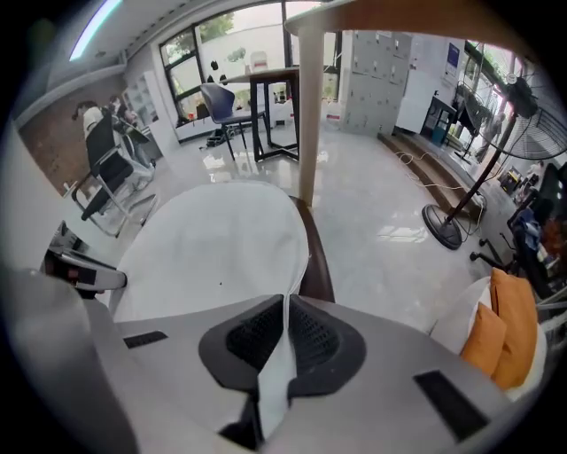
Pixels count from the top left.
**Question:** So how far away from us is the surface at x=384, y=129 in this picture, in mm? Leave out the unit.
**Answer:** 1819

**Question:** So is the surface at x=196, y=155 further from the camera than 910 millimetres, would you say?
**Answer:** yes

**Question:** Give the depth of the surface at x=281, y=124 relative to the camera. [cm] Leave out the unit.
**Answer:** 236.4

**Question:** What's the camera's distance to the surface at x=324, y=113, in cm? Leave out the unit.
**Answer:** 193.2

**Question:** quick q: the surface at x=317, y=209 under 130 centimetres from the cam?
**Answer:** yes

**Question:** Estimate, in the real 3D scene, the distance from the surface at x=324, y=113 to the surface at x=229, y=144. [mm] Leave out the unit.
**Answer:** 1853

